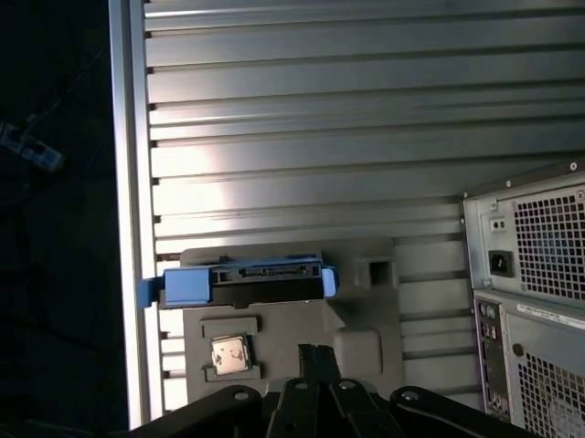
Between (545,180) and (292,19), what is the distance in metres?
0.294

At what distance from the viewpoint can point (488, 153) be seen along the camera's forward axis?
0.385 m

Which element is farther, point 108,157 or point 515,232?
point 108,157

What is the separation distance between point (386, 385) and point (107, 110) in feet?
4.053

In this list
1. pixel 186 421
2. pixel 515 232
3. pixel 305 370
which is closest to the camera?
pixel 186 421

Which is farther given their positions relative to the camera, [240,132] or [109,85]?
[109,85]

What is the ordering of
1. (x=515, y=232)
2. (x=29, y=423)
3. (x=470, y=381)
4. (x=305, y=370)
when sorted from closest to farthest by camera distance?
(x=305, y=370) < (x=515, y=232) < (x=470, y=381) < (x=29, y=423)

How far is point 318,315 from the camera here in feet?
1.197

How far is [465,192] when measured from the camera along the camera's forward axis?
364 mm

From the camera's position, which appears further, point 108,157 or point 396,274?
point 108,157

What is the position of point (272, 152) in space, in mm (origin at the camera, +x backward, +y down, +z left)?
(-380, -75, 21)

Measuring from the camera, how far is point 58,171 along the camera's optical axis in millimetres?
1189

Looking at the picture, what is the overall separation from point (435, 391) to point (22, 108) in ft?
4.744

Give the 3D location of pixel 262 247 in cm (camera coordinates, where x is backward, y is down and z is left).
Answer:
(-37.3, 2.5, 3.1)

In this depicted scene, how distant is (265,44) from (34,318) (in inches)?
48.31

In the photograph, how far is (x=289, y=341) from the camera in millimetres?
363

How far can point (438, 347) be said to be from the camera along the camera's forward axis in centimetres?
37.3

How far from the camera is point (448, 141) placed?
384 millimetres

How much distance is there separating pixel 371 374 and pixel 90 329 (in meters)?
1.205

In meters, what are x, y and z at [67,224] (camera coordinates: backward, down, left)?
(-1.180, 0.004, 0.742)

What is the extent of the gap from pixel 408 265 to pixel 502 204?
106 millimetres

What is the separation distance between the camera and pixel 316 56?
0.387 metres

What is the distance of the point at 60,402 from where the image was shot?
1.158 metres
